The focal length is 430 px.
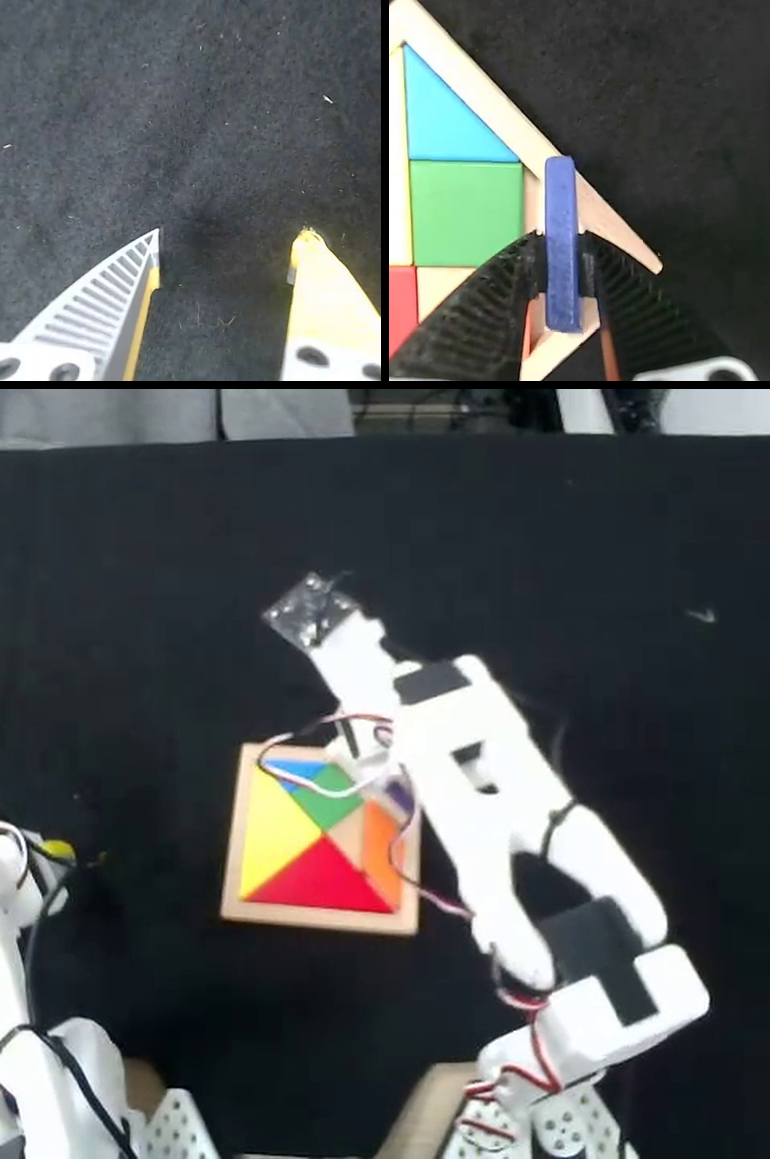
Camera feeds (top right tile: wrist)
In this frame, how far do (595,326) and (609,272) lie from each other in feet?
0.172

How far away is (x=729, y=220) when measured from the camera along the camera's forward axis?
15.8cm

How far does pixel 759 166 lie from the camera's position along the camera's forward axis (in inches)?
6.08

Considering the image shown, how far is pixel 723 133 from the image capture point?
0.151 meters

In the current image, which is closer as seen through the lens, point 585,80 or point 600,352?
point 585,80

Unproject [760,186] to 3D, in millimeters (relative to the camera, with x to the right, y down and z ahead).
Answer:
(66, -2, 156)

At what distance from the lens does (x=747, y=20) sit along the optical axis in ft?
0.471

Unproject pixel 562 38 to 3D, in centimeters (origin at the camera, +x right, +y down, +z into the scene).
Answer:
(-0.6, -5.0, 14.1)

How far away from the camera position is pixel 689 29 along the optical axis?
0.143 metres

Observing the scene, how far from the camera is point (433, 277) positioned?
0.496ft

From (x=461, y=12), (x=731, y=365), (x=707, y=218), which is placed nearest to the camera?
(x=731, y=365)

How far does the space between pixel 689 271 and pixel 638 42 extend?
0.277ft

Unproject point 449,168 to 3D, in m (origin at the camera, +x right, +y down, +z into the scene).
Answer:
(-0.042, -0.007, 0.142)

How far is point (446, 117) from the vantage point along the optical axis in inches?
5.55

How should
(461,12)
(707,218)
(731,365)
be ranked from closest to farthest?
(731,365), (461,12), (707,218)

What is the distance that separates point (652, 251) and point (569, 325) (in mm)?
41

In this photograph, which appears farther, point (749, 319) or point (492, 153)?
point (749, 319)

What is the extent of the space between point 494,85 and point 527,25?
0.073ft

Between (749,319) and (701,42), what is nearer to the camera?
(701,42)

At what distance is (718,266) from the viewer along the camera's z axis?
161 millimetres

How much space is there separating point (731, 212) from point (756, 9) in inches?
2.78

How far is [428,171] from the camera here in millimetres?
142

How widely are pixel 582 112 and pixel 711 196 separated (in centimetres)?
5.6
